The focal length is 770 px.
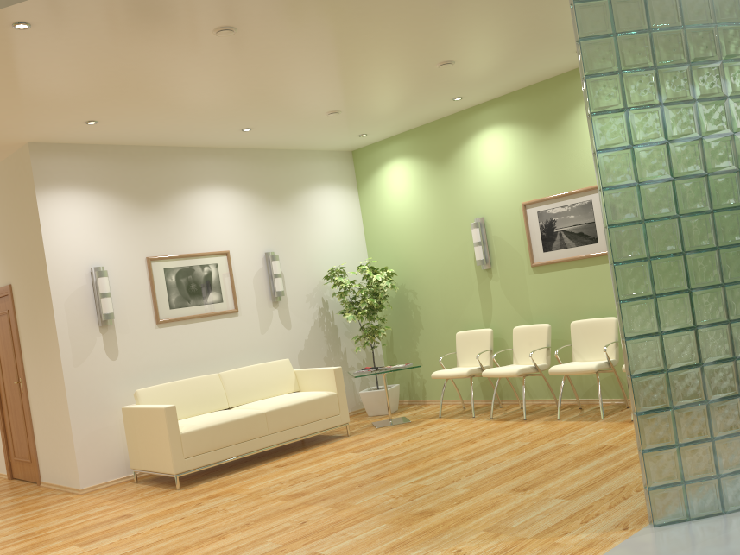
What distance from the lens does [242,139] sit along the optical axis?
8463 mm

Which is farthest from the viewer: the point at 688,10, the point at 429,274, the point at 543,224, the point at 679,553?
the point at 429,274

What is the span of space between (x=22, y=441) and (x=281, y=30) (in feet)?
18.0

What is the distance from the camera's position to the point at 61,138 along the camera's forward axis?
7.32 meters

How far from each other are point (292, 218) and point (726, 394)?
609cm

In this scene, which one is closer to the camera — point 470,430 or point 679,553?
point 679,553

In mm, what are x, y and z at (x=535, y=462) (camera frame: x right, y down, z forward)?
(1253, 1397, 5744)

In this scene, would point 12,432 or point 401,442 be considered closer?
point 401,442

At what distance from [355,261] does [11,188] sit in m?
4.07

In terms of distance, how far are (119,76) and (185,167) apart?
2570mm

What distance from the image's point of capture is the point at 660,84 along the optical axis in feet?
13.3

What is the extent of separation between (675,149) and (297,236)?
5.79 meters

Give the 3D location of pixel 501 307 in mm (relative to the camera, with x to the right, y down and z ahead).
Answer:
(1464, 338, 8517)

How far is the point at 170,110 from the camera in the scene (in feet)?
22.7

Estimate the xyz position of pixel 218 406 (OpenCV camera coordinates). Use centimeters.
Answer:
(-154, 132, 780)

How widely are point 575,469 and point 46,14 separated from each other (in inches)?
177

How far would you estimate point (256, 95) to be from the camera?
6.86 m

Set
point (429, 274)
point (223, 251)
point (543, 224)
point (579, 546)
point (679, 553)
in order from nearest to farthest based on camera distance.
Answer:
point (679, 553), point (579, 546), point (543, 224), point (223, 251), point (429, 274)

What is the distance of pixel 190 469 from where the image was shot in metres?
6.82

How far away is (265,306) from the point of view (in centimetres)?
884

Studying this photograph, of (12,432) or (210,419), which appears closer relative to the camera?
(210,419)

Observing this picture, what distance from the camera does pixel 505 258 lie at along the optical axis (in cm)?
841

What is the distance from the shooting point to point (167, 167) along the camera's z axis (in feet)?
27.0
